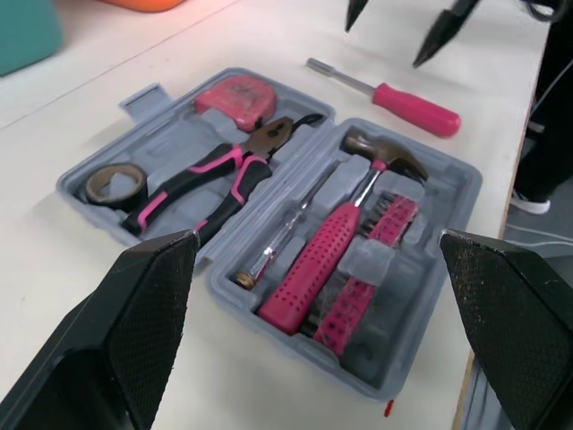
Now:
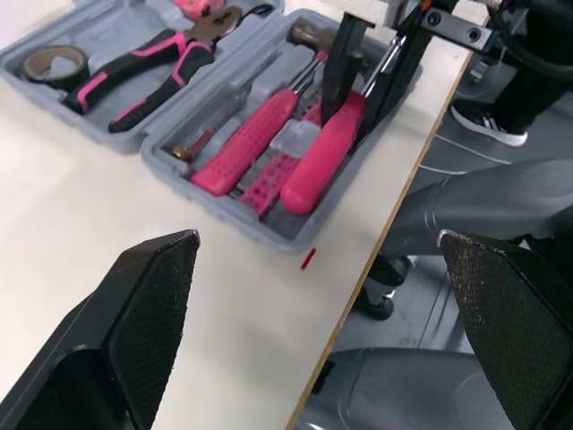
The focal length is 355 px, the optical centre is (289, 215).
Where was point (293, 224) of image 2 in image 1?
[374, 365]
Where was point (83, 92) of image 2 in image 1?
[144, 214]
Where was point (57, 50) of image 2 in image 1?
[117, 168]
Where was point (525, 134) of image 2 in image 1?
[547, 202]
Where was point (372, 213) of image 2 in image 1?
[454, 342]
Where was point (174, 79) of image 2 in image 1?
[233, 196]
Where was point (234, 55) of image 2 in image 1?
[291, 168]
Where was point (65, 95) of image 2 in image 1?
[125, 217]
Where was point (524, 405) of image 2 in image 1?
on the gripper
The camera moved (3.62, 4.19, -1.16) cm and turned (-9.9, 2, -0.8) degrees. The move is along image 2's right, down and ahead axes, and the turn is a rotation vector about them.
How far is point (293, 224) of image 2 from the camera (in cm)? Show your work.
In image 1: (374, 365)
Lens distortion: small
With the camera's turn undone = (374, 365) rotated by (9.9, -2, 0.8) degrees = (355, 297)
Shift in y = 297 - 224 = 73 px
Pixels from centre = 297 - 215 = 82 px
Depth = (focal length * move down - pixels from centre * move ahead) / shift = (355 * 4.19 - 82 * (-1.16)) / 73 = (1487.45 - (-95.12)) / 73 = 1582.57 / 73 = 21.7 cm
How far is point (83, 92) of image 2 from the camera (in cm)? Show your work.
In image 1: (144, 214)
Lens distortion: small
With the camera's turn undone = (144, 214) rotated by (9.9, -2, 0.8) degrees = (127, 149)
Shift in y = 149 - 92 = 57 px
Pixels from centre = 149 - 215 = -66 px
Depth = (focal length * move down - pixels from centre * move ahead) / shift = (355 * 4.19 - (-66) * (-1.16)) / 57 = (1487.45 - 76.56) / 57 = 1410.89 / 57 = 24.8 cm
